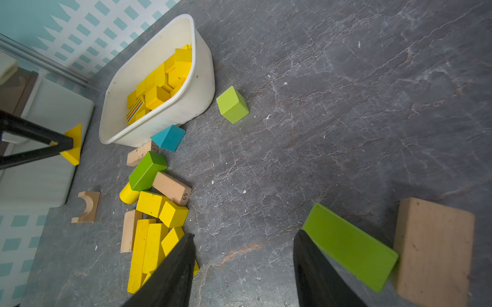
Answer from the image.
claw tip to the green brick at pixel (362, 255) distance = 9 centimeters
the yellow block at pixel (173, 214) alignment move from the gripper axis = 9 centimeters left, then 9 centimeters down
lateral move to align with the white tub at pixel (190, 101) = 8 centimeters left
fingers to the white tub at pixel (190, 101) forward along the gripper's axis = 19 centimeters
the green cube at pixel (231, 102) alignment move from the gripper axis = 2 centimeters left, then 4 centimeters up
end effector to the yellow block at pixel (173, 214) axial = 11 centimeters
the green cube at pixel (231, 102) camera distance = 23 centimeters
